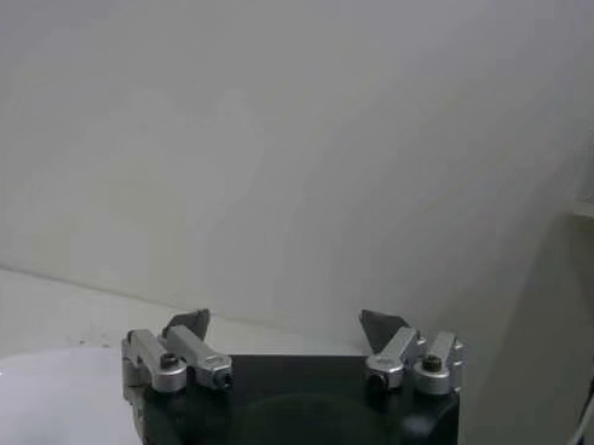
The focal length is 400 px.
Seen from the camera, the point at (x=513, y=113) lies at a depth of 55.5 centimetres.
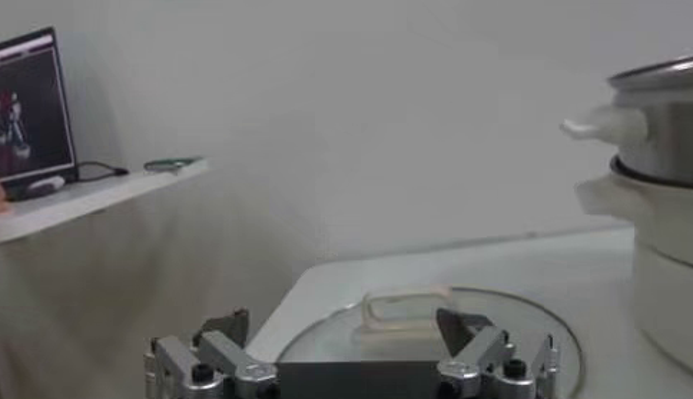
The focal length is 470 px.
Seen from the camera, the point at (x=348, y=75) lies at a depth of 70.4 centimetres.
